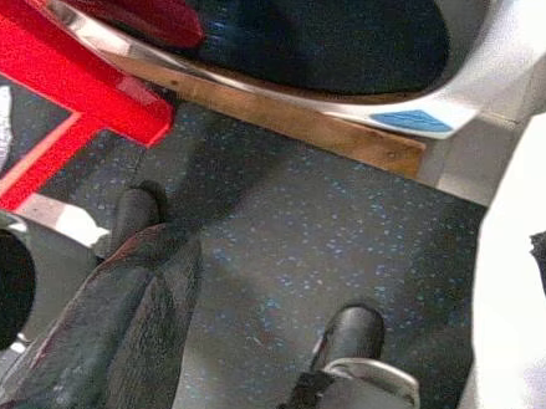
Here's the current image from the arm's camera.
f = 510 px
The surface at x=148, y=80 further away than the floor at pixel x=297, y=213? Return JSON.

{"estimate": true}

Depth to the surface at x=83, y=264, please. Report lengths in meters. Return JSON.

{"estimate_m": 0.453}

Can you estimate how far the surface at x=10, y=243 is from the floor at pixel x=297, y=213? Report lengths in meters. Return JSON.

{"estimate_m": 0.376}

